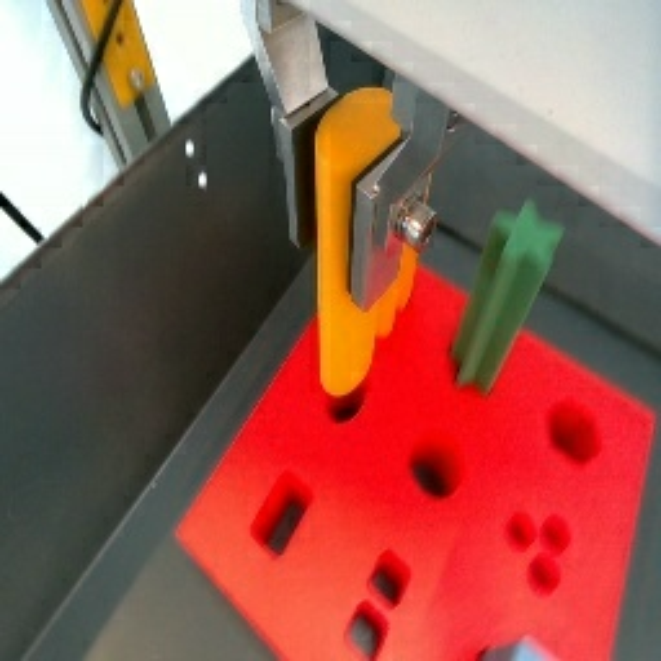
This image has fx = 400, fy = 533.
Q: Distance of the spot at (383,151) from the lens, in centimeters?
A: 12.5
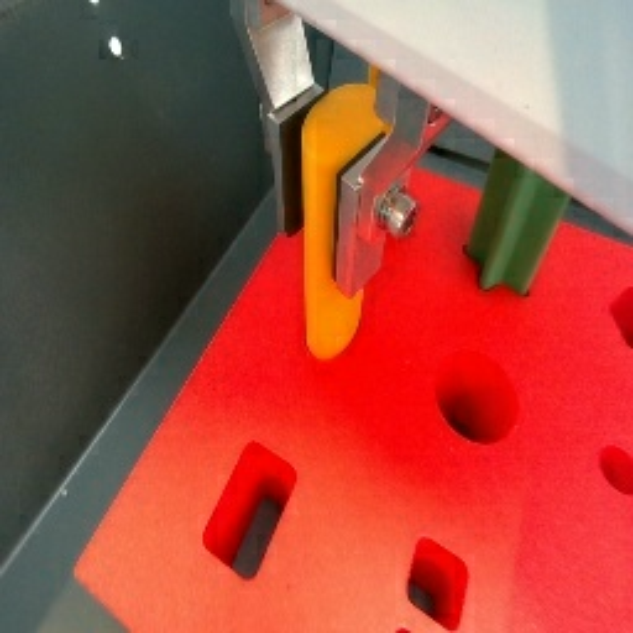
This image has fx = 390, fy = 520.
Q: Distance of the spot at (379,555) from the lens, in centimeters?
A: 14.0
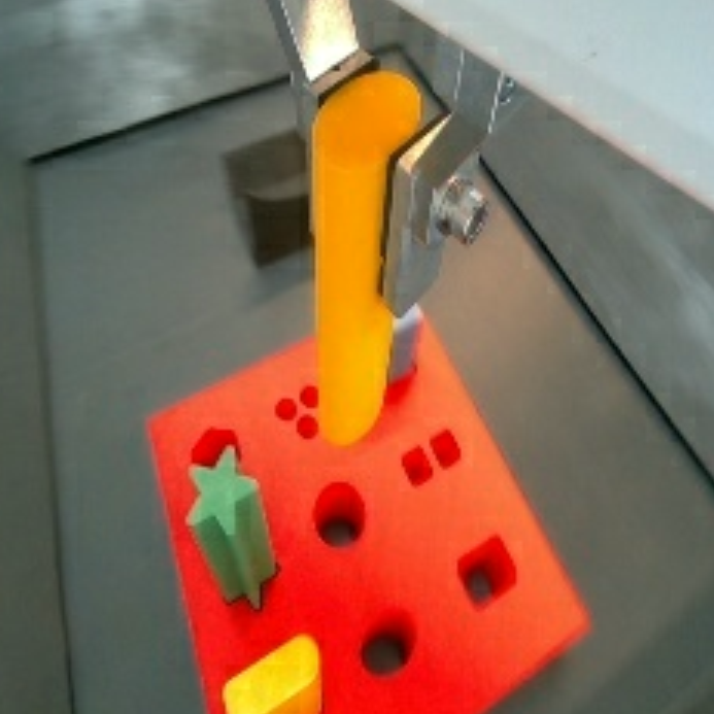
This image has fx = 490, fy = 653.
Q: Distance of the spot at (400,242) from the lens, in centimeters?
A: 11.5
